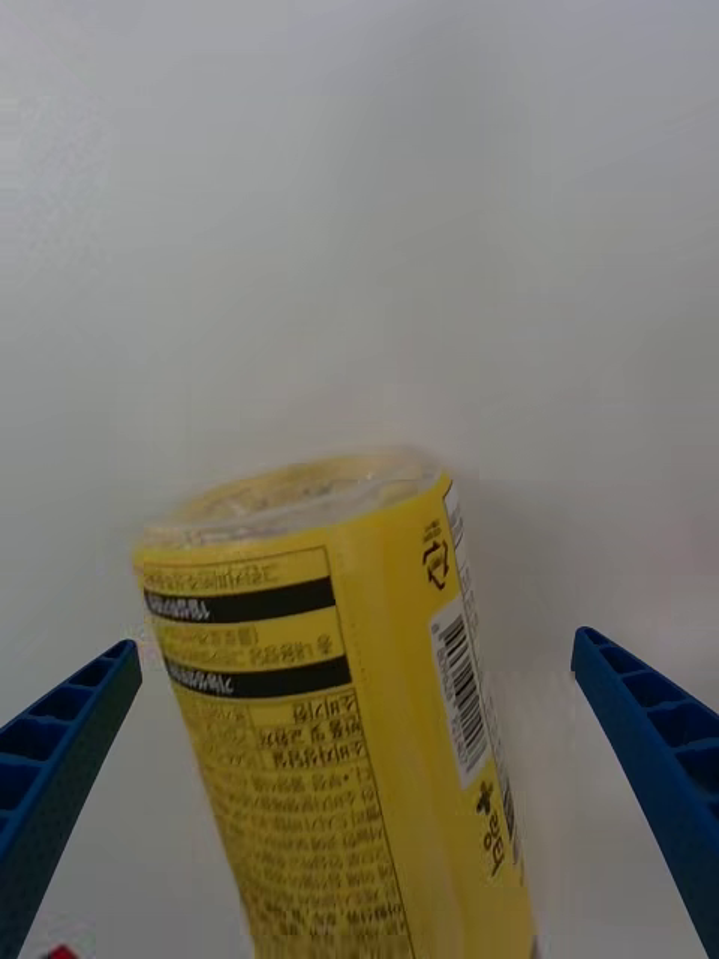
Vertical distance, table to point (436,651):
5.6 cm
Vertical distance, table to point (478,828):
5.5 cm
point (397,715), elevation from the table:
6.1 cm
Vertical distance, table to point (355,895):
6.3 cm
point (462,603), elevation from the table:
4.8 cm
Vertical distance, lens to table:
14.7 cm
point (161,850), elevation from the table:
0.0 cm
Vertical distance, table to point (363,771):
6.3 cm
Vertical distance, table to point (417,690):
5.9 cm
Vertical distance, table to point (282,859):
6.1 cm
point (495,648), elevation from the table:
0.0 cm
